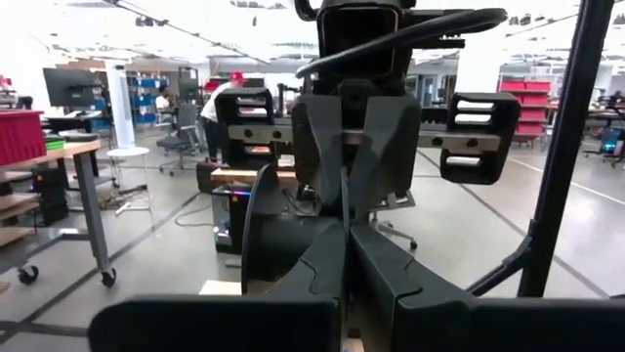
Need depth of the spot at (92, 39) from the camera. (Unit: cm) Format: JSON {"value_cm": 460.3}
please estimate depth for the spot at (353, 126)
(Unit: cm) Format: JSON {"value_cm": 19.8}
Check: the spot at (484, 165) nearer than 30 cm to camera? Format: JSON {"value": true}
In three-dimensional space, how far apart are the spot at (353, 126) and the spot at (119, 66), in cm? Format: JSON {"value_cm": 353.7}
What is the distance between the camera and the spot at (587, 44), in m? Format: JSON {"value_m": 0.517}
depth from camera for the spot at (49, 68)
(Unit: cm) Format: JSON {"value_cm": 330.1}
